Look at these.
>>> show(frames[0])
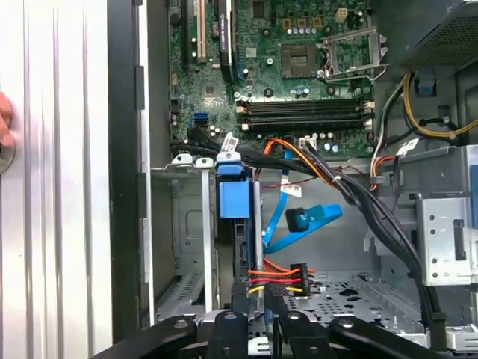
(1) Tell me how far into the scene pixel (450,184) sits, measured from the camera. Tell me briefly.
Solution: It's 22.5 cm away.
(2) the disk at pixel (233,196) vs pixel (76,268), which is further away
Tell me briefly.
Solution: I think pixel (76,268).
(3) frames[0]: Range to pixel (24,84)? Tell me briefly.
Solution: That's 38.9 cm.
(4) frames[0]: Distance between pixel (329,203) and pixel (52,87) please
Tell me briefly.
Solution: Straight line: 39.2 cm.
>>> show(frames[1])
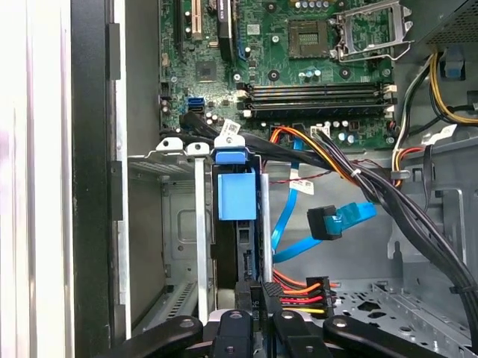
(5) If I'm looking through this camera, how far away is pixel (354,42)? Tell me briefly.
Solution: It's about 30.9 cm away.
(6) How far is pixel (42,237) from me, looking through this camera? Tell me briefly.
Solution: Close to 32.9 cm.
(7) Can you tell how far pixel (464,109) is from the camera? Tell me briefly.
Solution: Estimated at 31.5 cm.
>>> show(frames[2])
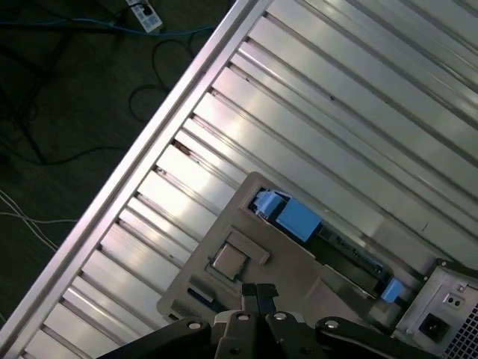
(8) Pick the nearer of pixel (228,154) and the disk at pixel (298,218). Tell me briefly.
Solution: Going with the disk at pixel (298,218).
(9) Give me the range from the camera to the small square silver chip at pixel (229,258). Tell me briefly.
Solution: The depth is 35.0 cm.
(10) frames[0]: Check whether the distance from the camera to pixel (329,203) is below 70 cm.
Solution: yes
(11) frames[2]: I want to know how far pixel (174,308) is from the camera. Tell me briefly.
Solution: Pixel (174,308) sits about 34.1 cm away.
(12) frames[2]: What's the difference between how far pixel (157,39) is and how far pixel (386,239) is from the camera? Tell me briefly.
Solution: The gap is 84.3 cm.
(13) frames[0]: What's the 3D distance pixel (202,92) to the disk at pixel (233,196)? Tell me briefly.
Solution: Looks like 19.2 cm.
